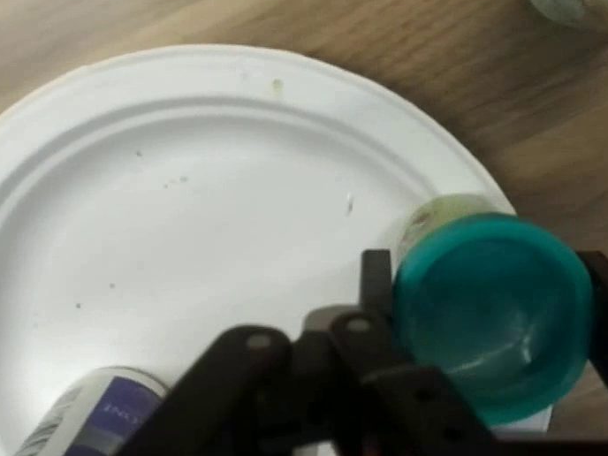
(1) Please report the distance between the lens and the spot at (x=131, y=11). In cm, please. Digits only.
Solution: 20.8
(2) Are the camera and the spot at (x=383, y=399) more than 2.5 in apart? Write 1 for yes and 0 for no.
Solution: 1
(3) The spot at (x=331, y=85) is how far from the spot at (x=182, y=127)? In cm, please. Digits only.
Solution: 4.8
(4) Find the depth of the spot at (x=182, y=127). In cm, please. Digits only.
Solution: 20.0
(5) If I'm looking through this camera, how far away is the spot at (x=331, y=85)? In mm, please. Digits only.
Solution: 187
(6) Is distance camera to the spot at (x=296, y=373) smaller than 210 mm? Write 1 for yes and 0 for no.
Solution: 1
